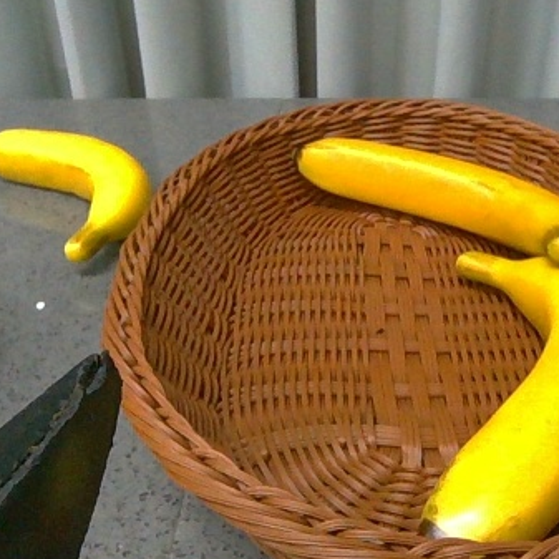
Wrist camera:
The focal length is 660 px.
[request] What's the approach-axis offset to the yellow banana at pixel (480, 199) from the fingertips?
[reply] The remaining forward travel before the fingers are even with the yellow banana at pixel (480, 199) is 252 mm.
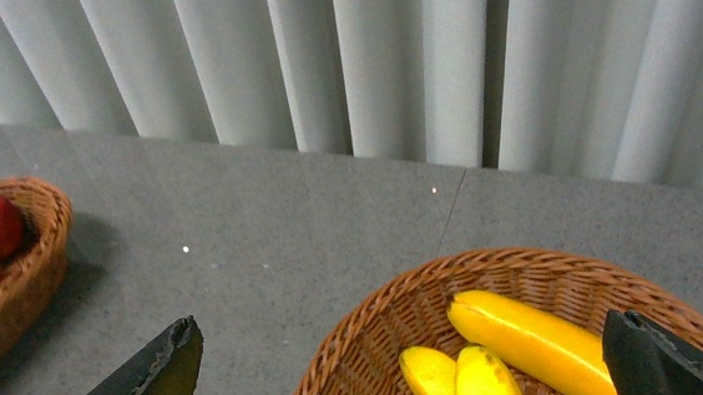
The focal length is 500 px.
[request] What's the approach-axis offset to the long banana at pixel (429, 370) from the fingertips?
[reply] The remaining forward travel before the fingers are even with the long banana at pixel (429, 370) is 142 mm.
